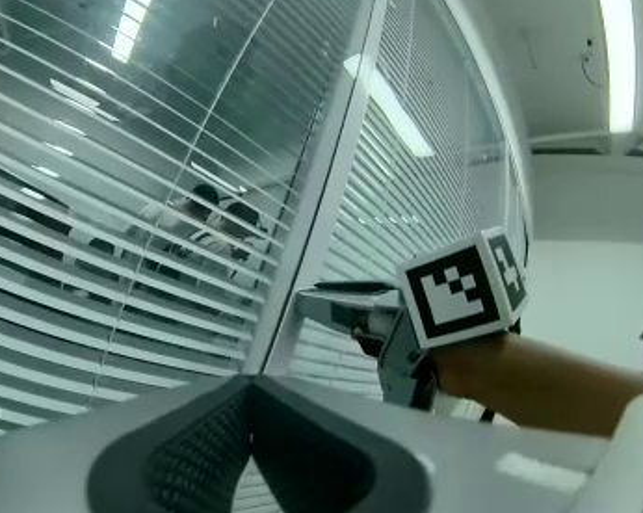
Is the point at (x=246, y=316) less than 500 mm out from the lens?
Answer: Yep.
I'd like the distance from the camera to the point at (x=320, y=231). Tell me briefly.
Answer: The distance from the camera to the point at (x=320, y=231) is 337 mm.
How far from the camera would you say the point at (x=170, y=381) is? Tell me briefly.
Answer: The range from the camera to the point at (x=170, y=381) is 234 mm.
